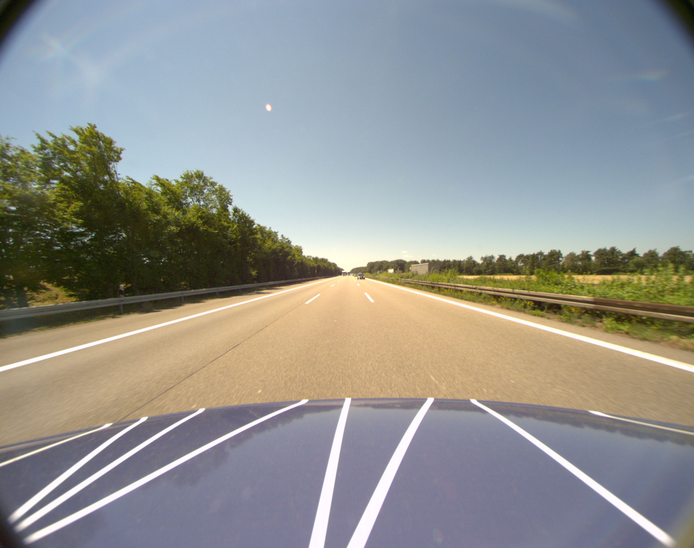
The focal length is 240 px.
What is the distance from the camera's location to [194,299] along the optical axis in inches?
743

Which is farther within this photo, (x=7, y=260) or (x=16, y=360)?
(x=7, y=260)

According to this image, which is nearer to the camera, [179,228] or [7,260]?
[7,260]

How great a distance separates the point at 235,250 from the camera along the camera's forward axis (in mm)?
26258

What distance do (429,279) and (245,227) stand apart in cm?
2185

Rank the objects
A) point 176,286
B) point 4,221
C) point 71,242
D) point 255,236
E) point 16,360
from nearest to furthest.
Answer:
1. point 16,360
2. point 4,221
3. point 71,242
4. point 176,286
5. point 255,236

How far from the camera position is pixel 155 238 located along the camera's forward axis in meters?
15.8

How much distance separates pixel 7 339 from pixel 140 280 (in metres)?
9.73

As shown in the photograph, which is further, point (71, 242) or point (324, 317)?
point (71, 242)

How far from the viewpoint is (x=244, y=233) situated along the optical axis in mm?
28188

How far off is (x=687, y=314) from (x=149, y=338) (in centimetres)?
1251

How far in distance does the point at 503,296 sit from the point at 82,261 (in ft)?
62.6

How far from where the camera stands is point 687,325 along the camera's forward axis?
455cm

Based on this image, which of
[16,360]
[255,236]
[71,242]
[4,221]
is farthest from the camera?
[255,236]

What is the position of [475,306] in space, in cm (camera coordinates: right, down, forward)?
(559, 130, 1071)

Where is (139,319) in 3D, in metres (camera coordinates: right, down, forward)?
(-8.54, 1.76, 9.94)

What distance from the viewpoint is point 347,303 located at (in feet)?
43.8

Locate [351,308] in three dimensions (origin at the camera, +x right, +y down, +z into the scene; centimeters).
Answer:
(14, 148, 1121)

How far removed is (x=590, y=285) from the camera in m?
7.71

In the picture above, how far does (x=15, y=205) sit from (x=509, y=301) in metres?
19.0

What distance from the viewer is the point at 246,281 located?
29.4m

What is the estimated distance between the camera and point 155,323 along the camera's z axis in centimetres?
894

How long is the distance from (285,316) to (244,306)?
185 inches
